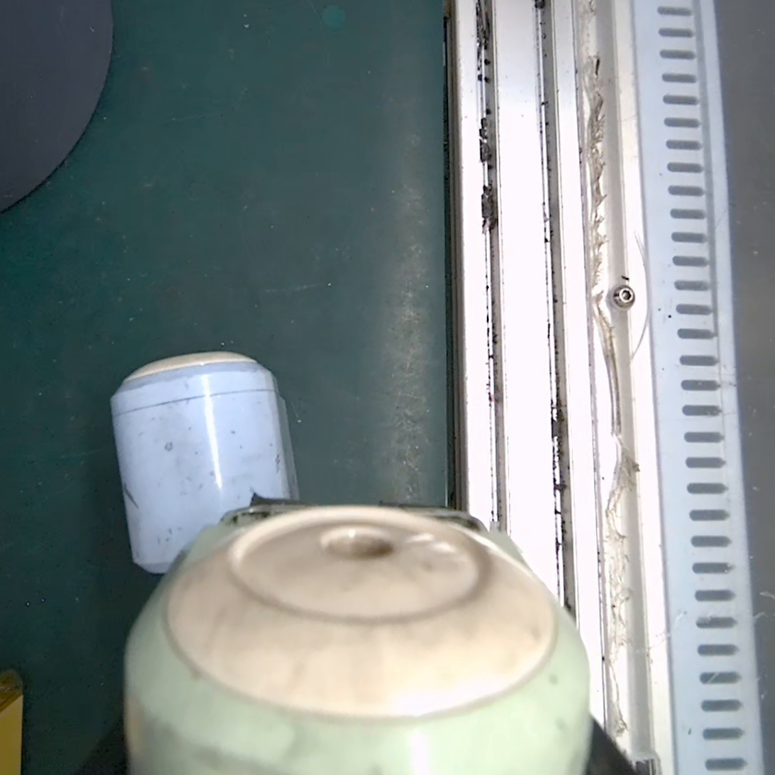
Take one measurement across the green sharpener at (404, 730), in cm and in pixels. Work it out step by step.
True span ≈ 5.0 cm
Edge pixels: (126, 730), (589, 730)
Span in pixels = 589 - 126 = 463 px
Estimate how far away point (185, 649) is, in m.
0.065
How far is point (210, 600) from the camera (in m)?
0.068
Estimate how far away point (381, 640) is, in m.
0.063
